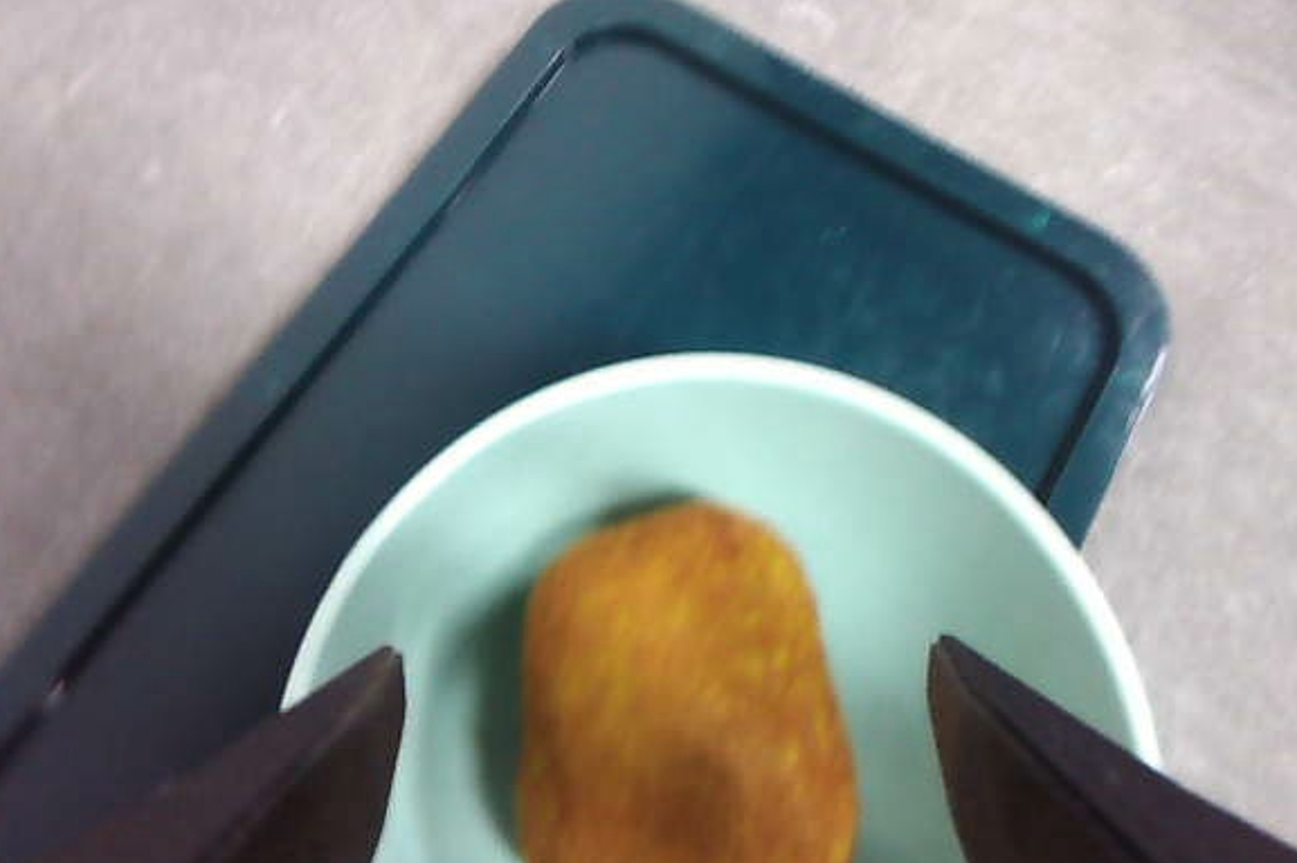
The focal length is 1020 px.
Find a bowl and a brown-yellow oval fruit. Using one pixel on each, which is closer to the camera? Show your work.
Bowl: at (920, 542), depth ≈ 17.5 cm
Brown-yellow oval fruit: at (686, 762), depth ≈ 14.9 cm
Comparison: 14.9 < 17.5
Closer: brown-yellow oval fruit
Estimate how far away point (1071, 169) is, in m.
0.251
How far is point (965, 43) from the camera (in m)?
0.262
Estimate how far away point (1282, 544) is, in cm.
22.1
